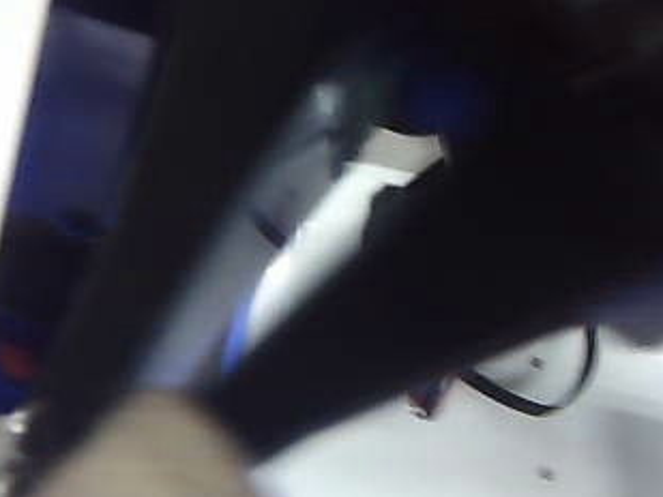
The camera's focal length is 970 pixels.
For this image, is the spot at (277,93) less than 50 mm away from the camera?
nope
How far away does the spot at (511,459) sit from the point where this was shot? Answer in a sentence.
The distance between the lens and the spot at (511,459) is 453 mm.
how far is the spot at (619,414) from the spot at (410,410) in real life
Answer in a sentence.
Going straight from the spot at (410,410) to the spot at (619,414) covers 120 mm.
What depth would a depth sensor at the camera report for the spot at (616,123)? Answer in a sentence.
From the lens, the spot at (616,123) is about 102 mm away.
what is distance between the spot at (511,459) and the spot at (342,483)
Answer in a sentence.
The distance of the spot at (511,459) from the spot at (342,483) is about 89 mm.
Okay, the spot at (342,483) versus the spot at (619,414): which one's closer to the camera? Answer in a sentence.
Out of the spot at (342,483) and the spot at (619,414), closest to the camera is the spot at (342,483).
